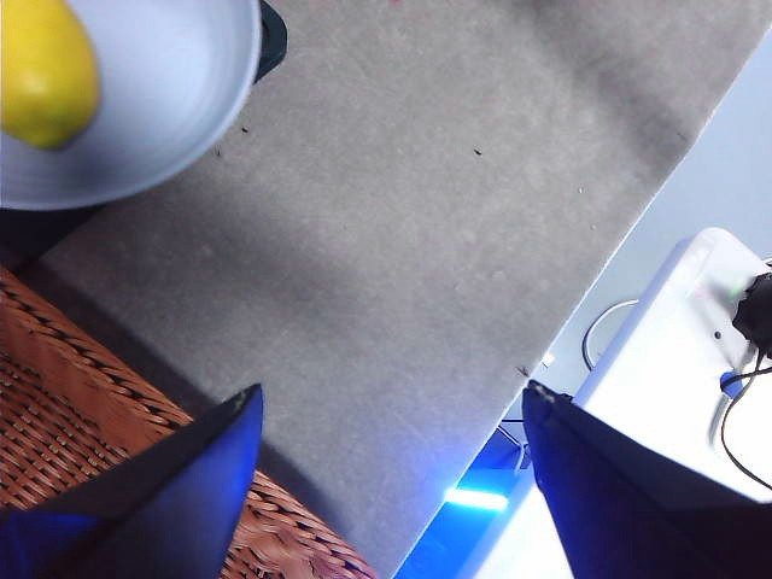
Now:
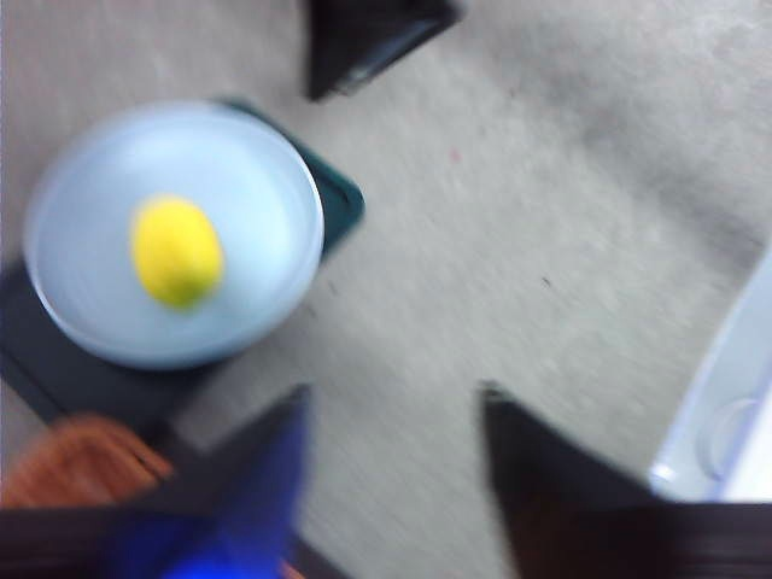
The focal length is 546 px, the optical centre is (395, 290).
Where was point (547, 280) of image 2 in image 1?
[478, 151]
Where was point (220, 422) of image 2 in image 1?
[107, 265]
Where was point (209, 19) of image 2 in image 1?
out of view
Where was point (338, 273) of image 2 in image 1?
[252, 115]
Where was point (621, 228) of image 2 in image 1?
[558, 105]
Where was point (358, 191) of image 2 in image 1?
[282, 25]
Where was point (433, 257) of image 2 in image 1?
[361, 111]
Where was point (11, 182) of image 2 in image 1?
out of view
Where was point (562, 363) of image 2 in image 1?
[481, 237]
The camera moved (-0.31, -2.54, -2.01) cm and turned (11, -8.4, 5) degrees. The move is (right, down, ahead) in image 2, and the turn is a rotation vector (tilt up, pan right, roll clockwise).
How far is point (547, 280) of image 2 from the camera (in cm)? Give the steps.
Match in image 1: (478, 151)
Lens distortion: small
Without the rotation = (478, 151) rotated by (-11, 8.4, -5) degrees = (550, 246)
Disparity in y = 246 - 280 = -34 px
Pixels from centre = 246 - 290 = -44 px
Depth = (focal length * move down - pixels from centre * move ahead) / disparity = (546 * (-2.54) - (-44) * (-2.01)) / (-34) = (-1386.84 - 88.44) / (-34) = -1475.28 / (-34) = 43.4 cm
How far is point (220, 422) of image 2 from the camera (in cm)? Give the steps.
Match in image 1: (107, 265)
Lens distortion: small
Without the rotation = (107, 265) rotated by (-11, 8.4, -5) degrees = (203, 389)
Disparity in y = 389 - 422 = -33 px
Pixels from centre = 389 - 290 = 99 px
Depth = (focal length * move down - pixels from centre * move ahead) / disparity = (546 * (-2.54) - 99 * (-2.01)) / (-33) = (-1386.84 - (-198.99)) / (-33) = -1187.85 / (-33) = 36.0 cm
